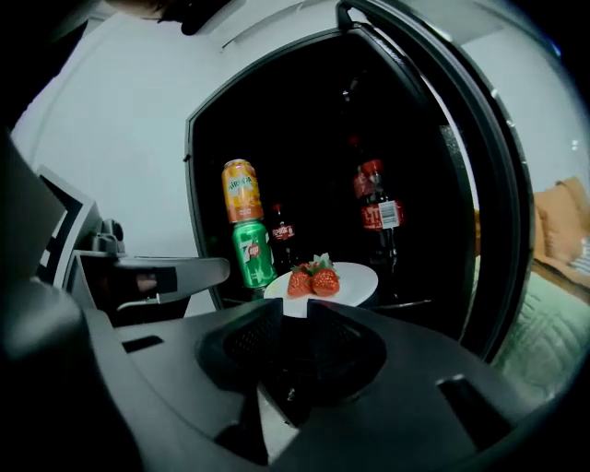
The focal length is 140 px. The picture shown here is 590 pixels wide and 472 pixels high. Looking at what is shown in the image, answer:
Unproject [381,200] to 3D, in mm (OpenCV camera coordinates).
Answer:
(104, -40, 153)

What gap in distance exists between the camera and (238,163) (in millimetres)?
211

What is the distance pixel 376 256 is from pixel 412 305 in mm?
84

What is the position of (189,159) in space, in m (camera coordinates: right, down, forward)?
(-0.193, -0.135, 0.199)

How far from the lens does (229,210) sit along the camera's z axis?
8.50 inches

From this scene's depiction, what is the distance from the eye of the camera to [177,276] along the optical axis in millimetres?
81

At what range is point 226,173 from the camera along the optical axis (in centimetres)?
21.1

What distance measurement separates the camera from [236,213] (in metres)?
0.21

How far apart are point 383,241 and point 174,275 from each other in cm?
21.7

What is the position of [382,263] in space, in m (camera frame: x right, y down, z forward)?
(0.117, 0.041, 0.170)

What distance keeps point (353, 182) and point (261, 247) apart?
0.671ft

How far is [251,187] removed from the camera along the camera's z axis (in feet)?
0.72

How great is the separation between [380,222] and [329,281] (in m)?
0.09

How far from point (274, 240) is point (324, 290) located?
0.23 metres

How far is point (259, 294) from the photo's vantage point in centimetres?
21.9

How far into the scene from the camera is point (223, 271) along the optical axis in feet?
0.39

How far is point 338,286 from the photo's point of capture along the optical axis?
143mm
